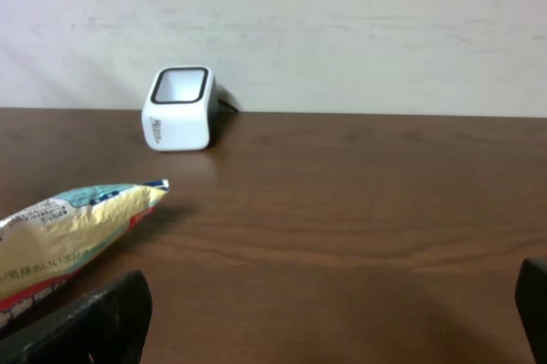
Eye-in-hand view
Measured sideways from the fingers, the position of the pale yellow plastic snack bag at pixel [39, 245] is 20.2 cm left.
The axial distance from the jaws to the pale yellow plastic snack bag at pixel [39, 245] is 13.2 cm.
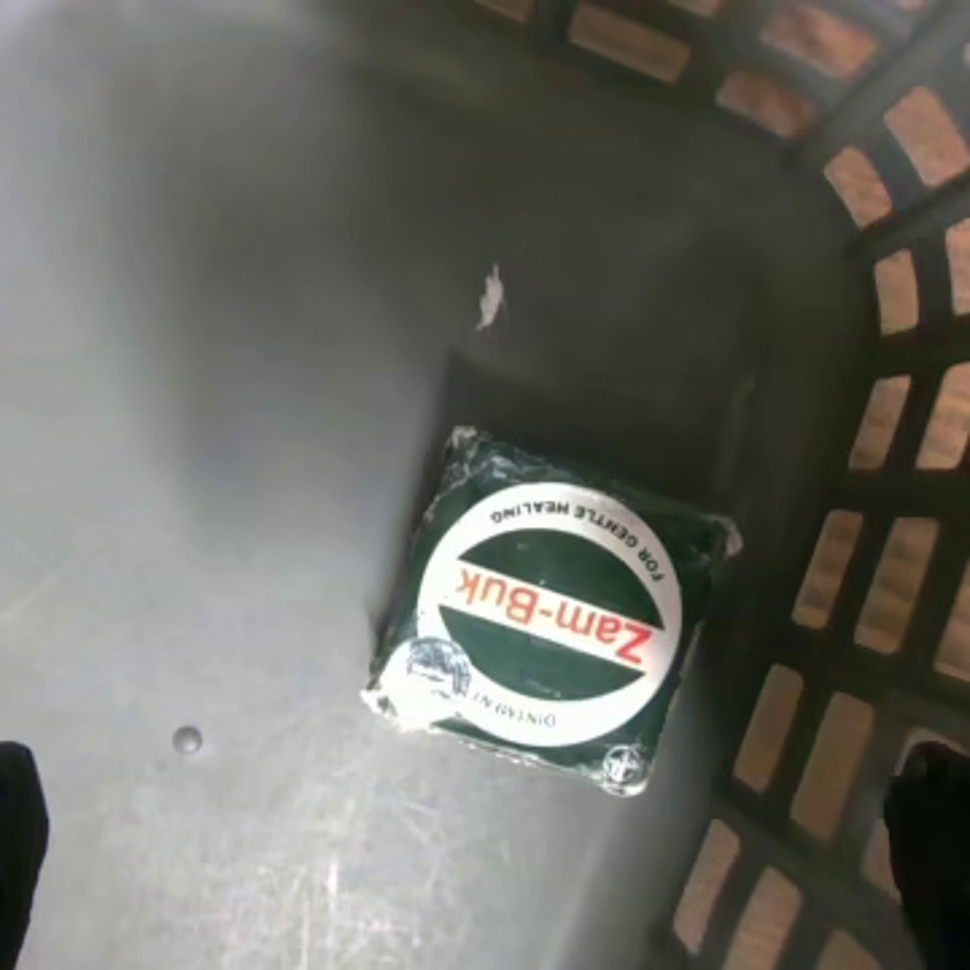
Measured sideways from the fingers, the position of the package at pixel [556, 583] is 2.1 cm right.
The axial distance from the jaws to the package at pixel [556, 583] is 8.3 cm.
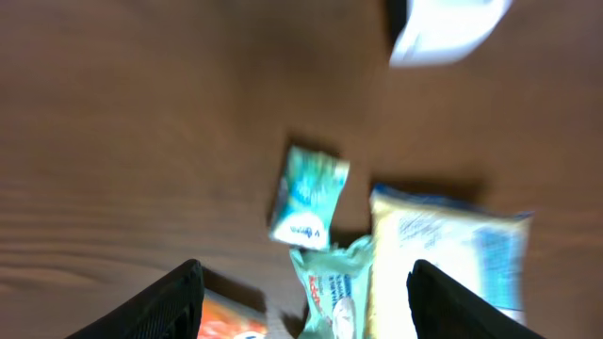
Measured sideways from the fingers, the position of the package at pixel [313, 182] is 0.8 cm right.
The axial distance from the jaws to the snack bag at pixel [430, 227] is 13.5 cm.
